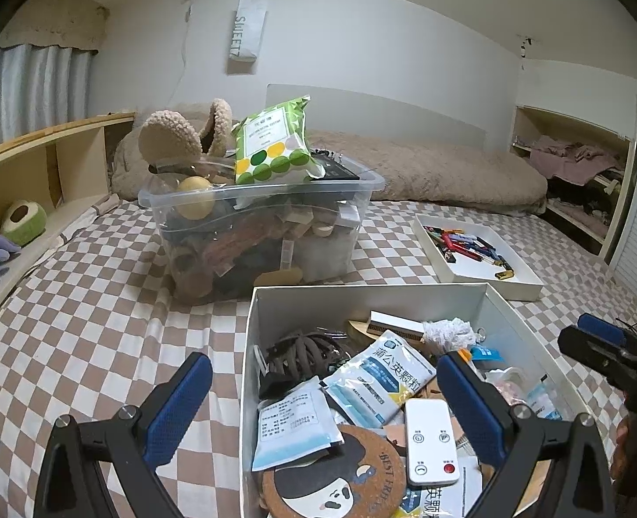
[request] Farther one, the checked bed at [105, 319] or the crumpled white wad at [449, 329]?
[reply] the checked bed
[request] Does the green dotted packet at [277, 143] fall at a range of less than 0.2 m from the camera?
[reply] no
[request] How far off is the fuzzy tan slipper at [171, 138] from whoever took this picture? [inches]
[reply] ~11.3 in
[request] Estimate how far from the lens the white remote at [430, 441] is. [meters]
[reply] ~0.154 m
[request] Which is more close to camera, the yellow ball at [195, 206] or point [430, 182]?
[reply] the yellow ball at [195, 206]
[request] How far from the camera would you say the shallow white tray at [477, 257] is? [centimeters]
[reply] ~61.4 cm
